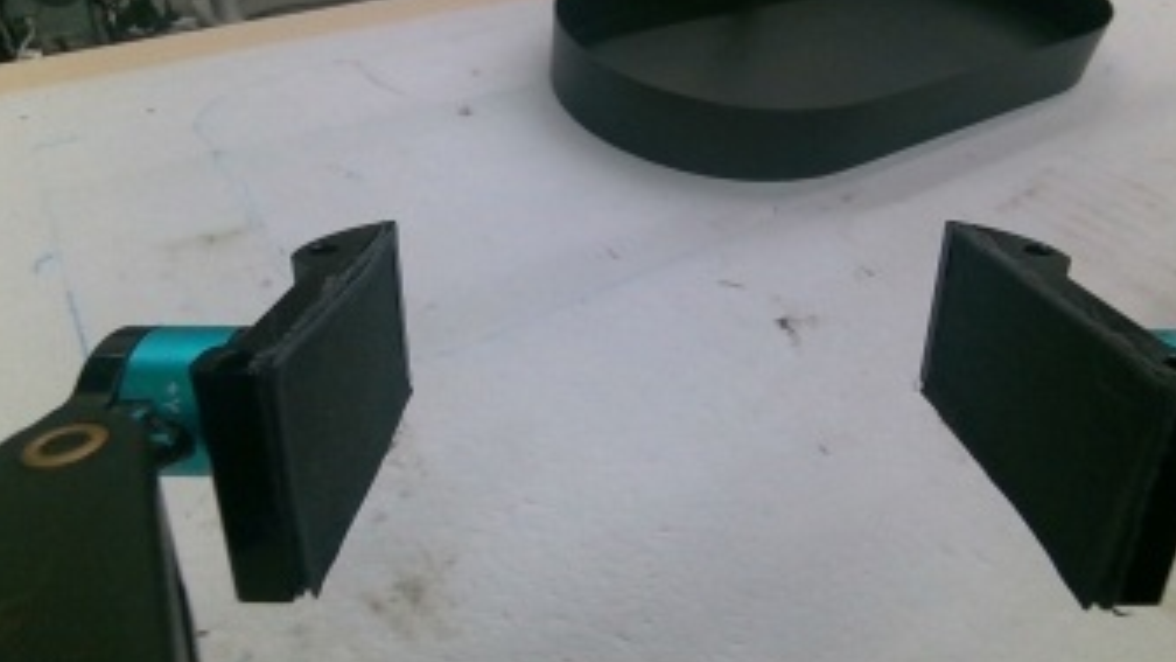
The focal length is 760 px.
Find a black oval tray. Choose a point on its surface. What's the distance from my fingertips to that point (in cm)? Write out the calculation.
Where the fingertips would meet: at (667, 306), depth: about 11.2 cm
Black oval tray: at (838, 54), depth: about 37.2 cm
Forward = object depth - fingertip depth = 37.2 - 11.2 = 26.0 cm
Right of the fingertips: about 10.9 cm
Down from the fingertips: about -10.8 cm
Straight-line distance = sqrt(forward^2 + right^2 + down^2) = sqrt(26.0^2 + 10.9^2 + (-10.8)^2) = 30.2 cm
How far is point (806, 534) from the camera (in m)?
0.17
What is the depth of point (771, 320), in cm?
22.3
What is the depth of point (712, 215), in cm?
26.2
